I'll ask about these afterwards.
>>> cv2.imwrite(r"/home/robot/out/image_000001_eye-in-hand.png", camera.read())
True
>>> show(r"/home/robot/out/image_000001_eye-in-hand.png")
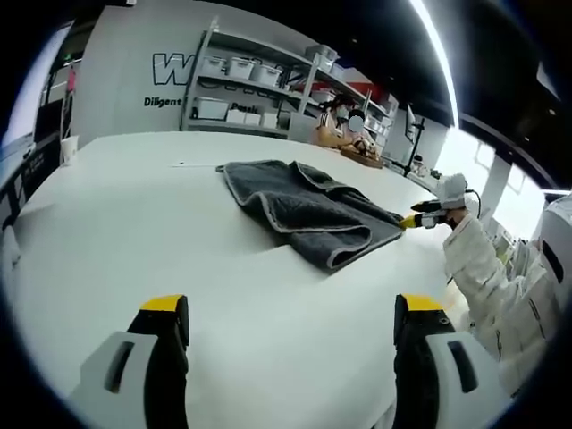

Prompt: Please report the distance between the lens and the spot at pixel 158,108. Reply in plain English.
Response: It's roughly 174.1 cm from the lens.

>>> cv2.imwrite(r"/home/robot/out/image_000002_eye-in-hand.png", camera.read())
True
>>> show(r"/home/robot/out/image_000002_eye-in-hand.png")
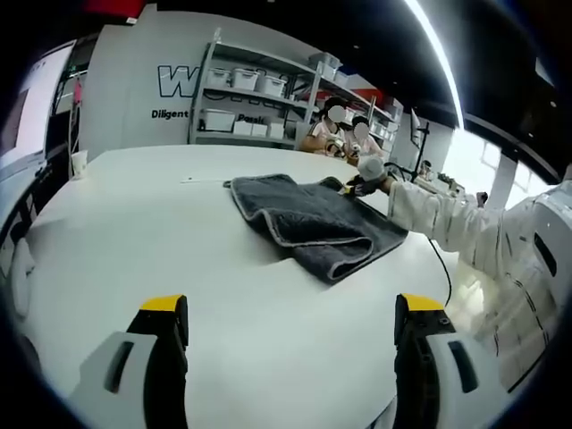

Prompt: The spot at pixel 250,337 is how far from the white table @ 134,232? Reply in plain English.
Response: It comes to 24.4 cm.

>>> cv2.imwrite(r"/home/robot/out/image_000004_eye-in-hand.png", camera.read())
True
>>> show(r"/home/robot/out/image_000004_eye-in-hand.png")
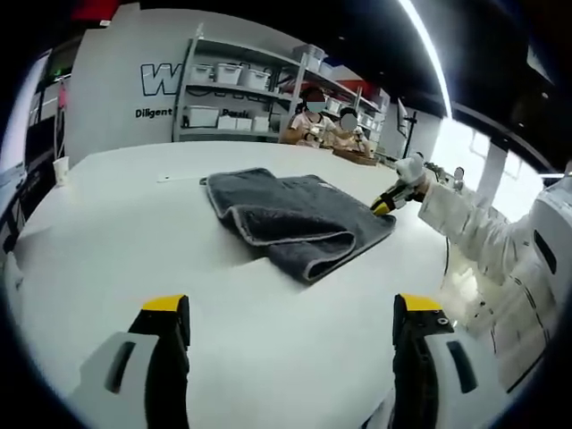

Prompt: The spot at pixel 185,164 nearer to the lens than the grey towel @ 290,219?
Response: no

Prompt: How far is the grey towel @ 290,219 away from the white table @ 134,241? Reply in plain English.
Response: I get 24.7 cm.

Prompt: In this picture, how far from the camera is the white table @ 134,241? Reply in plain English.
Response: Around 21.2 cm.

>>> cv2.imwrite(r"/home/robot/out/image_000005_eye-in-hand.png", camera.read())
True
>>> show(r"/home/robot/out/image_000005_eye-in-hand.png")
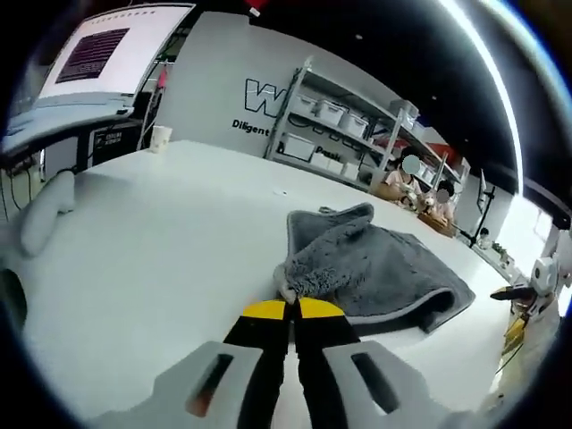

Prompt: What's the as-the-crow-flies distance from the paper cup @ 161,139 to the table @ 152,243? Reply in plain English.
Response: 46.5 cm or so.

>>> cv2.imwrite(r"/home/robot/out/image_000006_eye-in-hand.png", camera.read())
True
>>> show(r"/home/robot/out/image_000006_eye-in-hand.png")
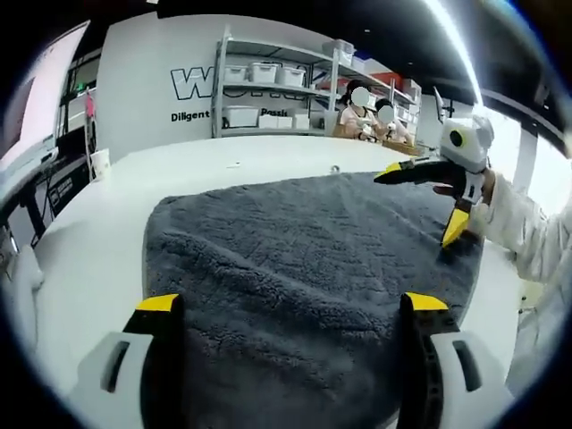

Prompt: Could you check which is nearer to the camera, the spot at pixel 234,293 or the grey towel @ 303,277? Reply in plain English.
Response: Going with the spot at pixel 234,293.

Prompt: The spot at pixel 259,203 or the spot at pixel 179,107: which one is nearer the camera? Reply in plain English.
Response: The spot at pixel 259,203 is nearer the lens.

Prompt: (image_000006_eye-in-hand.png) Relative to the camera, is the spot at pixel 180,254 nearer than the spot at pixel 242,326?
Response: no

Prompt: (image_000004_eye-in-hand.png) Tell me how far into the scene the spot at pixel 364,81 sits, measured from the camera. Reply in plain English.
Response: Close to 383.5 cm.

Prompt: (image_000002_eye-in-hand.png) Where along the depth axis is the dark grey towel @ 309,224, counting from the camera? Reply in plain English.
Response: Around 28.6 cm.

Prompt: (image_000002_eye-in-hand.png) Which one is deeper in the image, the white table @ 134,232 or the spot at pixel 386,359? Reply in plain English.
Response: The white table @ 134,232 is farther.

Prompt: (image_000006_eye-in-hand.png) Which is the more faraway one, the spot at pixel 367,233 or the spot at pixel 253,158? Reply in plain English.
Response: That would be the spot at pixel 253,158.

